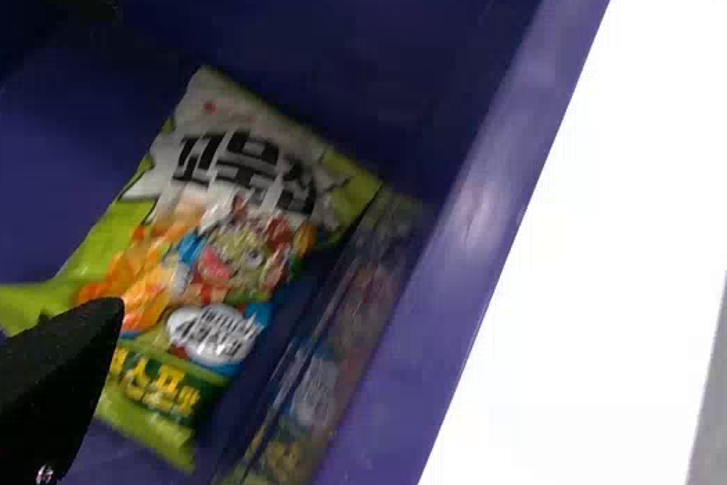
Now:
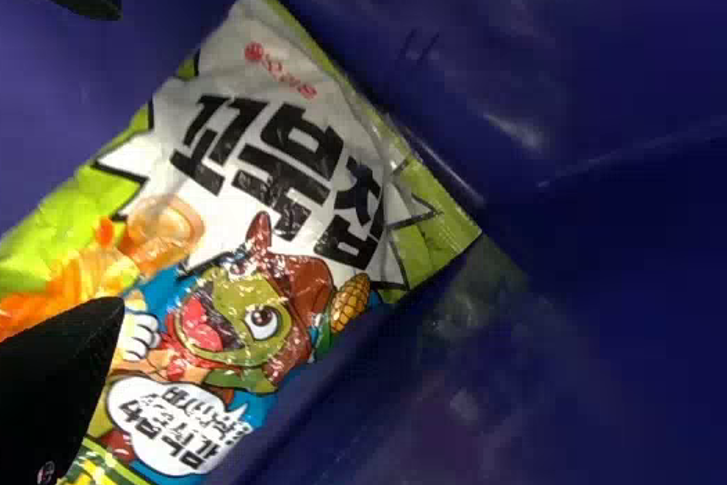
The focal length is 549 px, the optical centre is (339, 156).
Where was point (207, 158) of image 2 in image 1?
[196, 169]
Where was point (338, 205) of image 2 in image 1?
[284, 180]
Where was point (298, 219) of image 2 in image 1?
[261, 192]
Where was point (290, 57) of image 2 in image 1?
[234, 103]
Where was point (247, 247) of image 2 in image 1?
[233, 214]
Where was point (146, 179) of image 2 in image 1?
[158, 195]
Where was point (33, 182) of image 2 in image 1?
[77, 224]
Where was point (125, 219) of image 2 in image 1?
[150, 223]
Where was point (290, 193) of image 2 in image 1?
[253, 177]
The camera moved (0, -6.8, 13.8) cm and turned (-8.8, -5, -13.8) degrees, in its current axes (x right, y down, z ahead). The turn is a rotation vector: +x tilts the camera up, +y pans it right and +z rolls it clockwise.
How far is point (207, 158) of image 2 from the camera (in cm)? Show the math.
Match in image 1: (196, 169)
Lens distortion: small
Corrected for the turn = (196, 169) rotated by (8.8, 5, 13.8) degrees = (255, 57)
Shift in y = 57 − 158 = -101 px
Pixels from centre = 57 − 156 = -99 px
Depth = (focal length × move down − pixels from centre × move ahead) / shift = (549 × (-6.8) − (-99) × 13.8) / (-101) = (-3733.2 − (-1366.2)) / (-101) = -2367 / (-101) = 23.4 cm
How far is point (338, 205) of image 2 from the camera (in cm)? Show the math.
Match in image 1: (284, 180)
Lens distortion: small
Corrected for the turn = (284, 180) rotated by (8.8, 5, 13.8) degrees = (338, 88)
Shift in y = 88 − 205 = -117 px
Pixels from centre = 88 − 156 = -68 px
Depth = (focal length × move down − pixels from centre × move ahead) / shift = (549 × (-6.8) − (-68) × 13.8) / (-117) = (-3733.2 − (-938.4)) / (-117) = -2794.8 / (-117) = 23.9 cm
